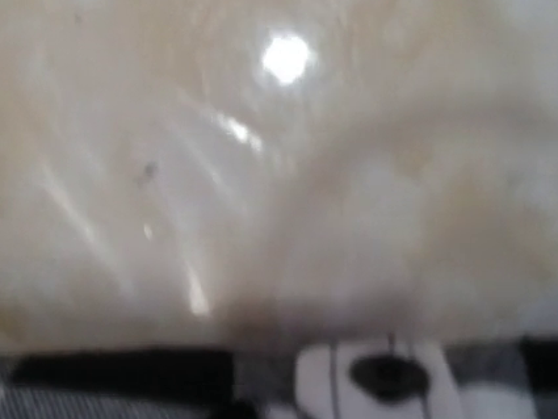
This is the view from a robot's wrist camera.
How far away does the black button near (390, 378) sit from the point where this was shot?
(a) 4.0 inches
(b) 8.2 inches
(a) 4.0 inches
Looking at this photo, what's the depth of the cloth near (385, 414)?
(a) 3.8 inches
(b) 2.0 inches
(a) 3.8 inches
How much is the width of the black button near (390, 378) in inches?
0.5 inches
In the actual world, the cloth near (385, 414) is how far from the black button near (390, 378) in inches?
0.3 inches
